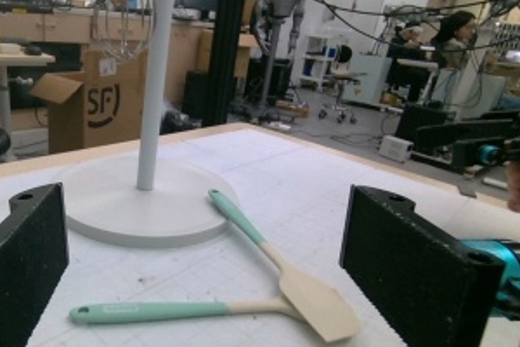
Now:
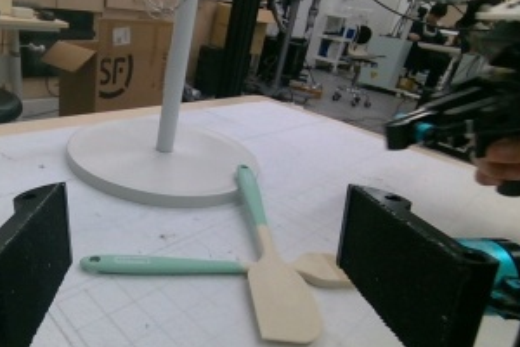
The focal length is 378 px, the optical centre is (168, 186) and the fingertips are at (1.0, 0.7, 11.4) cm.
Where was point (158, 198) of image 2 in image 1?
[137, 240]
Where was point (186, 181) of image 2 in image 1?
[165, 220]
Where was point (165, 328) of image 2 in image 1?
out of view
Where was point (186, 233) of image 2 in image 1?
[164, 275]
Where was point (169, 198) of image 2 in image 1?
[148, 239]
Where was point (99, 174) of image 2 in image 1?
[80, 217]
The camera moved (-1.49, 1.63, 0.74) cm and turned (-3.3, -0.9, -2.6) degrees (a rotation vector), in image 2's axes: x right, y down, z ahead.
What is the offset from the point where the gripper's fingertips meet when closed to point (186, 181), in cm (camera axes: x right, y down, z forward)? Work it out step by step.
Match in image 1: (165, 220)
Lens distortion: small
Corrected for the turn = (165, 220) rotated by (3.3, 0.9, 2.6) degrees = (170, 198)
Disparity in y = 198 - 181 = 17 px
Pixels from centre = 198 - 186 = 12 px
Depth = (focal length * move down - pixels from centre * move ahead) / disparity = (378 * 1.63 - 12 * 0.74) / 17 = (616.14 - 8.88) / 17 = 607.26 / 17 = 35.7 cm
Right of the camera = (x - centre x) * depth / focal length = (186 - 168) * 35.7 / 378 = 1.7 cm
Down from the camera = (y - centre y) * depth / focal length = (181 - 186) * 35.7 / 378 = -0.5 cm
From the fingertips = (right, down, depth) - fingertips = (1.7, -0.5, 35.7) - (1.0, 0.7, 11.4) = (0.7, -1.2, 24.3) cm
If I closed now, would that point be between the fingertips? no
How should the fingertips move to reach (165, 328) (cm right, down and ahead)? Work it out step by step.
Match in image 1: out of view, so can't triangulate
Depth by eye: about 21.2 cm
Right of the camera = (x - centre x) * depth / focal length = (165 - 168) * 21.2 / 378 = -0.2 cm
Down from the camera = (y - centre y) * depth / focal length = (328 - 186) * 21.2 / 378 = 8.0 cm
From the fingertips = (right, down, depth) - fingertips = (-0.2, 8.0, 21.2) - (1.0, 0.7, 11.4) = (-1.2, 7.3, 9.8) cm
If I closed now, would that point be between the fingertips? no
